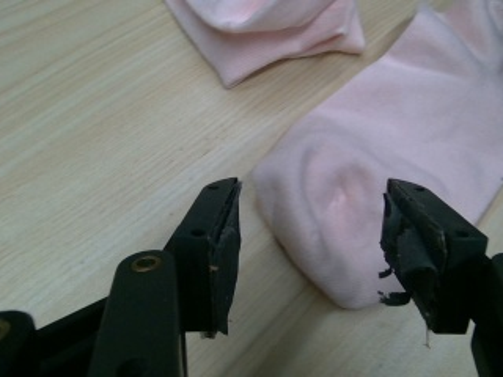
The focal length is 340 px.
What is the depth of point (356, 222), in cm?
11.9
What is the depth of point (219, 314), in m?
0.075
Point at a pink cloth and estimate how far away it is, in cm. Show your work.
Position in the image: (439, 120)
Edges: (358, 76), (484, 210)
Span in the image = sqrt((484 - 358)^2 + (210 - 76)^2) = 184 px
Physical span: about 8.2 cm
Distance = focal length * physical span / span in the image = 340 * 8.2 / 184 = 15.2 cm
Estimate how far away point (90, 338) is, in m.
0.063
